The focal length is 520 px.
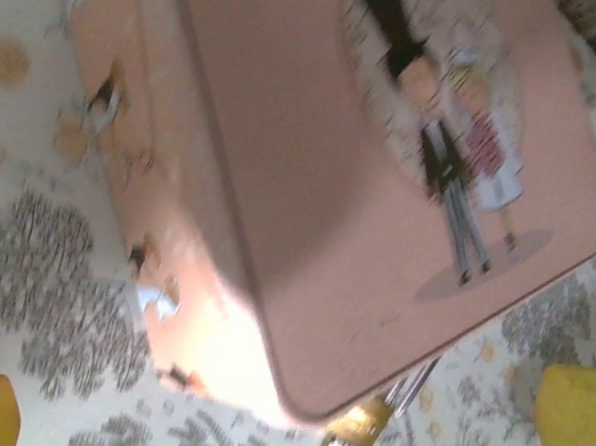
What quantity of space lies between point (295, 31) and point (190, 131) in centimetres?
4.9

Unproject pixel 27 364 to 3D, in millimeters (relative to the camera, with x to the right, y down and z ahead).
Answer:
(-95, 50, 177)

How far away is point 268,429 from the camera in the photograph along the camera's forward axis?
23.5 cm

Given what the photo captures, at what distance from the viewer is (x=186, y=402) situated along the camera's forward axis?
21.2cm

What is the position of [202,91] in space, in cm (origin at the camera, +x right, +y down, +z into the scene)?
(-2.6, -3.6, 13.9)

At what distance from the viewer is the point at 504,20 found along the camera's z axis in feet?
0.82

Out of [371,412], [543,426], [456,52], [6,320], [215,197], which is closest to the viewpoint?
[543,426]

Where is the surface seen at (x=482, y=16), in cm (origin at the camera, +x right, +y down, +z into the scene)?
(8.3, -9.4, 23.7)

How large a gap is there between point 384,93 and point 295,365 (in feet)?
0.33

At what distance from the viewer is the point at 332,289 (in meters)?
0.16

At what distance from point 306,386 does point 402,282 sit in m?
0.05

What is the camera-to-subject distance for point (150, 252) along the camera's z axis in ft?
0.60

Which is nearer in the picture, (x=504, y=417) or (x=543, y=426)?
(x=543, y=426)

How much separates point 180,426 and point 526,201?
177 mm

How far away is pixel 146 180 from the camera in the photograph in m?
0.17

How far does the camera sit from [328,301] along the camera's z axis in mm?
156

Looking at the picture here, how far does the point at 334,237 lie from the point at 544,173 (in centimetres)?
14.2

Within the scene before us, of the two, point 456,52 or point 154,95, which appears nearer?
point 154,95

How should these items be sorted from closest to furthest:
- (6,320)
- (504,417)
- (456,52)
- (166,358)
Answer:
(6,320)
(166,358)
(456,52)
(504,417)

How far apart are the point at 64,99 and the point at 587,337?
16.88 inches

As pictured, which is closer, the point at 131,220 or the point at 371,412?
the point at 131,220

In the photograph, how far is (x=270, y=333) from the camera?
14.1 cm

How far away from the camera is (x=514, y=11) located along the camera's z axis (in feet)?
0.84
